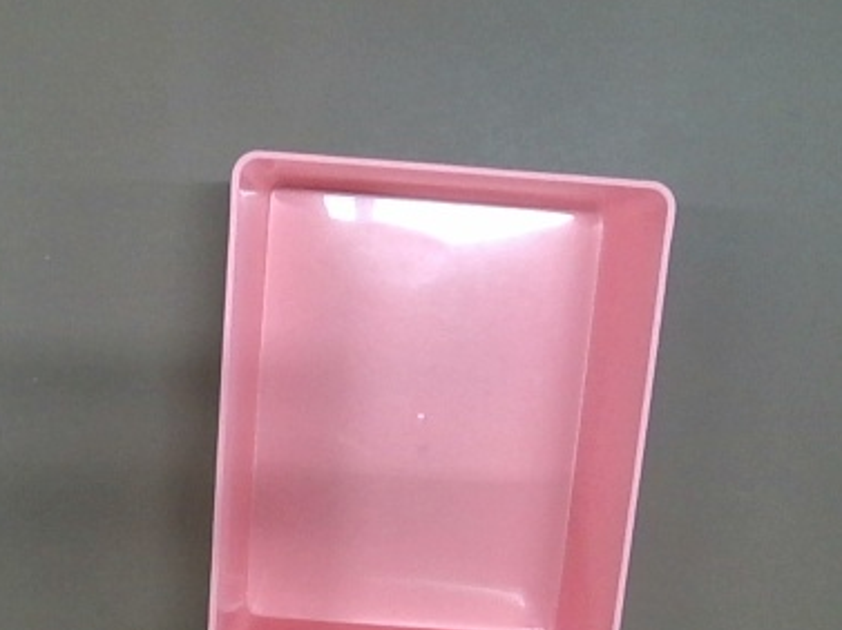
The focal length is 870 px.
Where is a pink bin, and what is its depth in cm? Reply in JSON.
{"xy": [443, 327], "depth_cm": 57.6}
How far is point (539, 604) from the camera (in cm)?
60.7
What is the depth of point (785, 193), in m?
0.561
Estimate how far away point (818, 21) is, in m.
0.544
